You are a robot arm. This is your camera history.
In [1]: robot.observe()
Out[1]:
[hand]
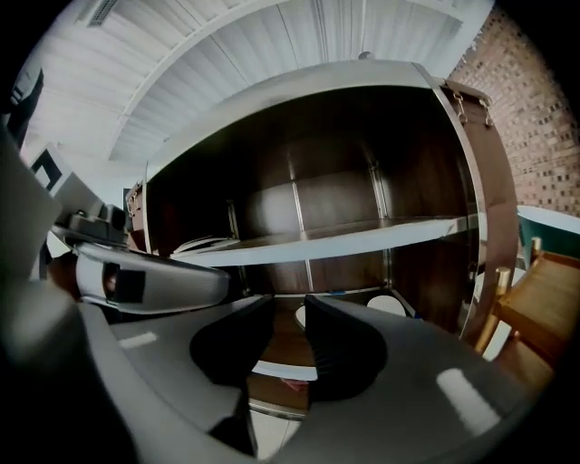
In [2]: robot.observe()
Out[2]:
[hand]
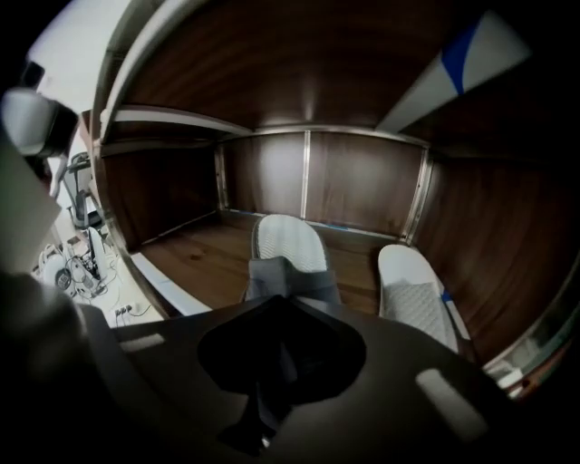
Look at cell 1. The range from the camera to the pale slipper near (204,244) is 36.9 centimeters.
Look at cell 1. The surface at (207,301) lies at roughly 8.2 centimeters from the camera.
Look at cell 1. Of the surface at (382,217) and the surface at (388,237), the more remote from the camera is the surface at (382,217).
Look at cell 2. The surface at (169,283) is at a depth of 19.1 centimeters.
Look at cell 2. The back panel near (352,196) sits 39.2 centimeters from the camera.
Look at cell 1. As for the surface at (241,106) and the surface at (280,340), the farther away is the surface at (280,340).
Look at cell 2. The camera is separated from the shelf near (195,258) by 25.9 centimeters.
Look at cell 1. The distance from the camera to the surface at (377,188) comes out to 51.8 centimeters.
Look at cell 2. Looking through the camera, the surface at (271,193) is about 48.2 centimeters away.
